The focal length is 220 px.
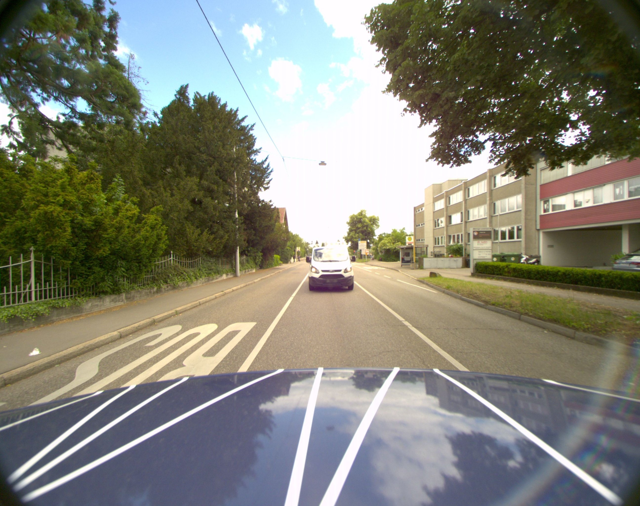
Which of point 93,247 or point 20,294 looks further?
point 93,247

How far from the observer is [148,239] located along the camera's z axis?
6.87 meters

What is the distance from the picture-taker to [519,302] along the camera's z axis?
23.5ft

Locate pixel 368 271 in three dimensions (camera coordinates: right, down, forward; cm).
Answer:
(490, 170, 2355)

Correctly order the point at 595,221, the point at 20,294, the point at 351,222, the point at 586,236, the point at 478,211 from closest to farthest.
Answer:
the point at 20,294, the point at 595,221, the point at 586,236, the point at 478,211, the point at 351,222

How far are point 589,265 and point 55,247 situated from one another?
37015mm

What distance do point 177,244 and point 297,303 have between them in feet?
19.8

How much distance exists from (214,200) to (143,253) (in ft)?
18.5

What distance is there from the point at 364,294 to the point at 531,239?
77.8 ft

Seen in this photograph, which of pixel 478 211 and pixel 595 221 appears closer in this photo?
pixel 595 221

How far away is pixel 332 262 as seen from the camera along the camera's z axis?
1025 cm

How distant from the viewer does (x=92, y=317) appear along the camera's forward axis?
19.5ft

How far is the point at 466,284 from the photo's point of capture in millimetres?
11811

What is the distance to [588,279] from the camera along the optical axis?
8.42 meters

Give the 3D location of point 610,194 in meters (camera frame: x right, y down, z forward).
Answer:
(22.06, -4.61, 17.12)

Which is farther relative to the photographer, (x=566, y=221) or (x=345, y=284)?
(x=566, y=221)

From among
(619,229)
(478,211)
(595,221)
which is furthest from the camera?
(478,211)

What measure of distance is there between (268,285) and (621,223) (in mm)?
25751

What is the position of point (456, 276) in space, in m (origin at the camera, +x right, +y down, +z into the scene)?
(9.95, 1.55, 16.49)

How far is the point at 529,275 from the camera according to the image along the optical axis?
35.6ft

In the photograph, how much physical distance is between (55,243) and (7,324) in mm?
1704

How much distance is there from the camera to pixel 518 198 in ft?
79.6

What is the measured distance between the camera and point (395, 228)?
6343 centimetres
